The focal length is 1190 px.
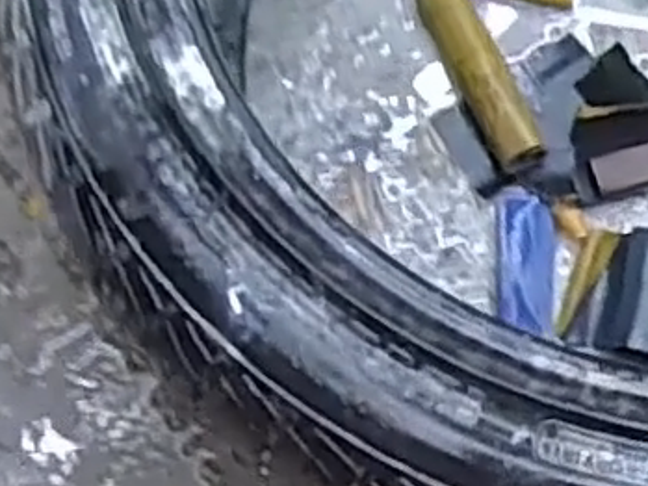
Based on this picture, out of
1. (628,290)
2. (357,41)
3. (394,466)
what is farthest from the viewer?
(357,41)

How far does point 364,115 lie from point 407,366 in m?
0.34

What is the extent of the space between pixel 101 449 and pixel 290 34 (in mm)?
285

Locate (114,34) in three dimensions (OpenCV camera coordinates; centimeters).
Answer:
(-8.6, -8.7, 50.5)

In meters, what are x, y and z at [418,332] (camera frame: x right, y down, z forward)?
(0.036, 0.034, 0.454)

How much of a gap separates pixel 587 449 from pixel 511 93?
339 millimetres

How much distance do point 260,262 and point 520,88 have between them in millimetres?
339

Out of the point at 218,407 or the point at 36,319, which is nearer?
the point at 218,407

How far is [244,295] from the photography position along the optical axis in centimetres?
46.1

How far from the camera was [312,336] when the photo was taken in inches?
18.03

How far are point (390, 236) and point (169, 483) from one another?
187mm

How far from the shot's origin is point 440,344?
455mm

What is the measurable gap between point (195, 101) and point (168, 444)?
26.1cm

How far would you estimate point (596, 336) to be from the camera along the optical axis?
2.287ft

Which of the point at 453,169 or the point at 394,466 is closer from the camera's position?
the point at 394,466

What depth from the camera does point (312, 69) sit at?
2.549 ft

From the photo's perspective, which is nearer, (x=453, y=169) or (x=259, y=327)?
(x=259, y=327)

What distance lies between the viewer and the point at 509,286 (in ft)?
2.30

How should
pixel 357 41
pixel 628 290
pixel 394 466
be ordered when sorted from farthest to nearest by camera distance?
1. pixel 357 41
2. pixel 628 290
3. pixel 394 466

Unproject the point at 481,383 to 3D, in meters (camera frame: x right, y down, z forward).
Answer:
(0.059, 0.052, 0.444)

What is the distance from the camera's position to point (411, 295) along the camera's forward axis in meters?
0.47

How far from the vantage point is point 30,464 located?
0.70 m

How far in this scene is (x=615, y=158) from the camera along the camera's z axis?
2.357 feet
